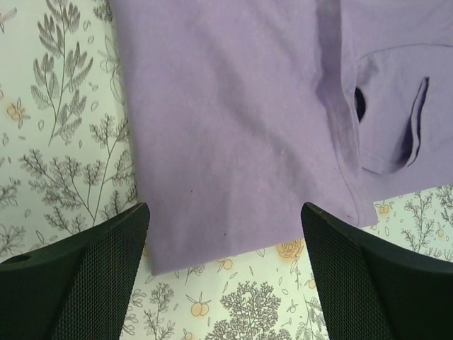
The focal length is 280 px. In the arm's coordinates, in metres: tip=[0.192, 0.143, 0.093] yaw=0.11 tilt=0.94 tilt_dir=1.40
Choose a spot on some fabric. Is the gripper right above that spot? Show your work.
Fabric: at (248, 131)
Where the gripper would land: (194, 200)
Error right in the picture ~ 0.044 m
Error up in the picture ~ 0.054 m
Picture right, in the arm's axes = (cos(yaw), sin(yaw)) = (cos(0.11), sin(0.11)) = (0.994, 0.110)
Picture up, in the arm's axes = (-sin(yaw), cos(yaw)) = (-0.110, 0.994)
Move = error right * picture right + error up * picture up = 0.044 * (0.994, 0.110) + 0.054 * (-0.110, 0.994) = (0.038, 0.059) m
Goal = tip + move = (0.192, 0.143) + (0.038, 0.059) = (0.230, 0.202) m
Length of the move = sqrt(0.038**2 + 0.059**2) = 0.070 m
Lined up (within 0.02 m)? 0.070 >= 0.02, so no
